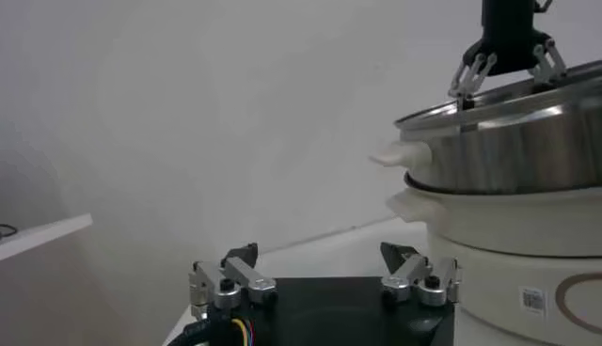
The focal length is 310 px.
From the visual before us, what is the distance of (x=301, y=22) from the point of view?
61.8cm

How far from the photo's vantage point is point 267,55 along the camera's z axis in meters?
0.630

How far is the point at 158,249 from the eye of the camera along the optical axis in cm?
71.1

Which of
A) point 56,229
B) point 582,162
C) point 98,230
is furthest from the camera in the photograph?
point 98,230

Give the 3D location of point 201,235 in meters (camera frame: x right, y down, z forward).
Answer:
(-0.234, 0.136, 0.705)

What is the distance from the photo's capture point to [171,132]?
0.658m

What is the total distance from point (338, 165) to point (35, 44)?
2.186 ft

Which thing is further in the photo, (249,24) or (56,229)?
(249,24)

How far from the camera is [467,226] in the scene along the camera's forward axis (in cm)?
28.6

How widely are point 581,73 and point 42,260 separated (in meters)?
1.077

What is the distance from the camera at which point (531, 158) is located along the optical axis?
0.227 m

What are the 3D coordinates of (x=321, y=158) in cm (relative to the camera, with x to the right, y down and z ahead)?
(3.8, -3.8, 67.3)

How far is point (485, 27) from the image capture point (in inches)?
13.84

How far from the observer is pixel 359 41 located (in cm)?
62.7

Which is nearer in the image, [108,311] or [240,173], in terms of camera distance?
[240,173]

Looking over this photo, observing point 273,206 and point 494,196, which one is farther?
point 273,206

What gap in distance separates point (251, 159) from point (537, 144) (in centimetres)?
53.1

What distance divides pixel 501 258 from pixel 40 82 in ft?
2.788

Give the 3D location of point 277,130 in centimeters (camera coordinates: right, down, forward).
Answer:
(-5.5, -9.7, 66.0)

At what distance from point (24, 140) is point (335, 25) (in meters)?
0.703

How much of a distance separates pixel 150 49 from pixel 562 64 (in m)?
0.682

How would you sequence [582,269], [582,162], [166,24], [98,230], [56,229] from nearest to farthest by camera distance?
[582,162], [582,269], [56,229], [166,24], [98,230]

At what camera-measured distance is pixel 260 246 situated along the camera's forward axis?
71.1 cm
